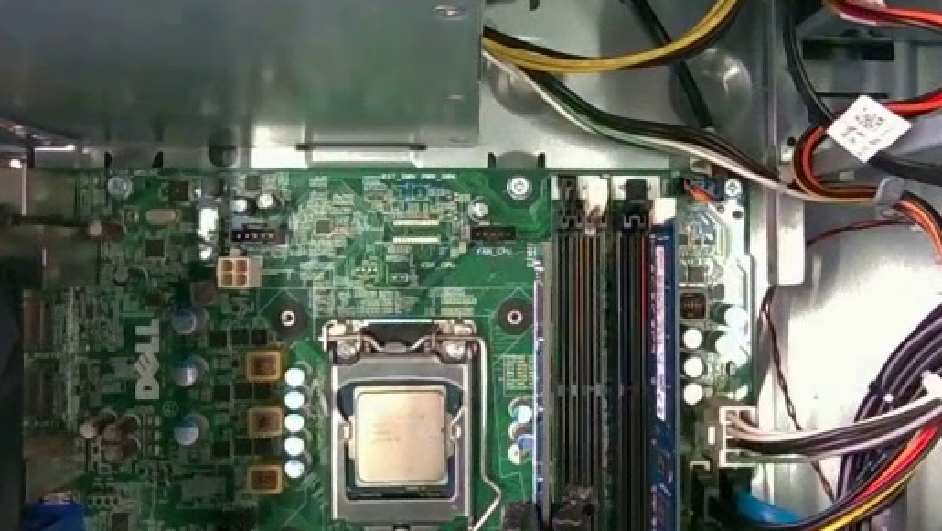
Measured along its longest side, the CPU socket is about 6.7 centimetres.
Measured across, the silver square processor at column 399, row 422 comes to 3.1 centimetres.
